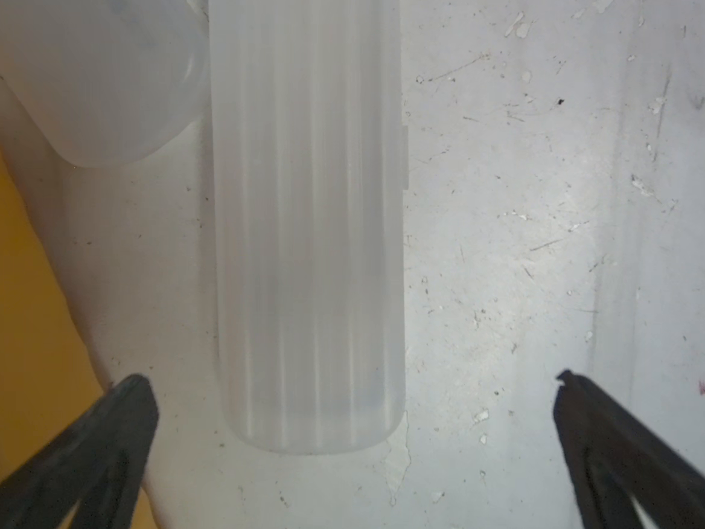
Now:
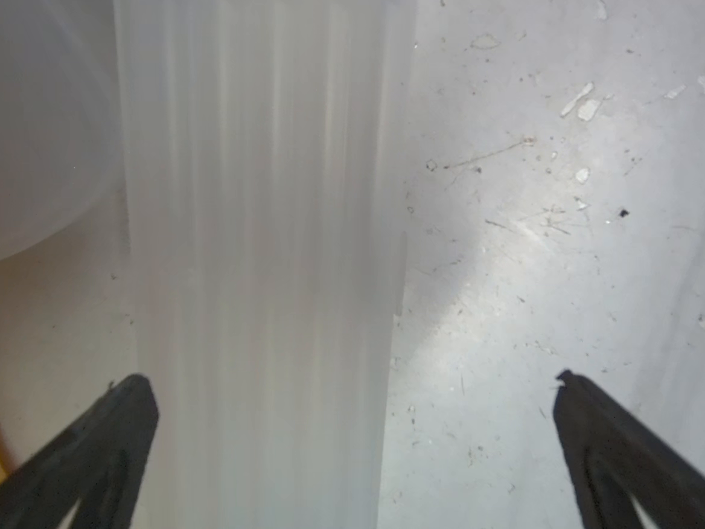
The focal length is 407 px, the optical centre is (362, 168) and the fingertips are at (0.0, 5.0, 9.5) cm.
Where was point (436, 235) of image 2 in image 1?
[428, 132]
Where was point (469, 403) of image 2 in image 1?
[469, 270]
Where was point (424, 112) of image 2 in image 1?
[411, 42]
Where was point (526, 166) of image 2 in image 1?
[486, 74]
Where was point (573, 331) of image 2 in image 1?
[540, 199]
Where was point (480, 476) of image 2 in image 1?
[486, 338]
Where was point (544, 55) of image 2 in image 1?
out of view
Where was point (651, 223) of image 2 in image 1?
[582, 107]
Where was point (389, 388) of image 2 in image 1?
[404, 265]
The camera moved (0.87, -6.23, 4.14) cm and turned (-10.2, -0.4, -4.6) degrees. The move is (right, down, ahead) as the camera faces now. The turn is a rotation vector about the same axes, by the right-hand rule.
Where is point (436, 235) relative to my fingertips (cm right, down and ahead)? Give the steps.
Match in image 1: (428, 132)
Lens distortion: small
Corrected for the turn = (428, 132) rotated by (10.2, 0.4, 4.6) degrees = (439, 63)
Shift in y = 63 - 235 = -172 px
Pixels from centre = 63 - 168 = -105 px
Depth = (focal length × move down - pixels from centre × move ahead) / shift = (407 × (-6.23) - (-105) × 4.14) / (-172) = (-2535.61 - (-434.7)) / (-172) = -2100.91 / (-172) = 12.2 cm
Right of the camera = (x - centre x) × depth / focal length = (436 - 362) × 12.2 / 407 = 2.2 cm
Down from the camera = (y - centre y) × depth / focal length = (235 - 168) × 12.2 / 407 = 2.0 cm
From the fingertips = (right, down, depth) - fingertips = (2.2, 2.0, 12.2) - (0.0, 5.0, 9.5) = (2.2, -3.0, 2.7) cm
Would closing now pinch that exact spot? no
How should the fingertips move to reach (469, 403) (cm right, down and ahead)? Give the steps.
Match in image 1: (469, 270)
Lens distortion: small
Corrected for the turn = (469, 270) rotated by (10.2, 0.4, 4.6) degrees = (463, 204)
Shift in y = 204 - 403 = -199 px
Pixels from centre = 204 - 168 = 36 px
Depth = (focal length × move down - pixels from centre × move ahead) / shift = (407 × (-6.23) - 36 × 4.14) / (-199) = (-2535.61 - 149.04) / (-199) = -2684.65 / (-199) = 13.5 cm
Right of the camera ≈ 3.6 cm
Down from the camera ≈ 7.3 cm
From the fingertips = (right, down, depth) - fingertips = (3.6, 7.3, 13.5) - (0.0, 5.0, 9.5) = (3.6, 2.3, 4.0) cm
Would closing now pinch that exact spot? no
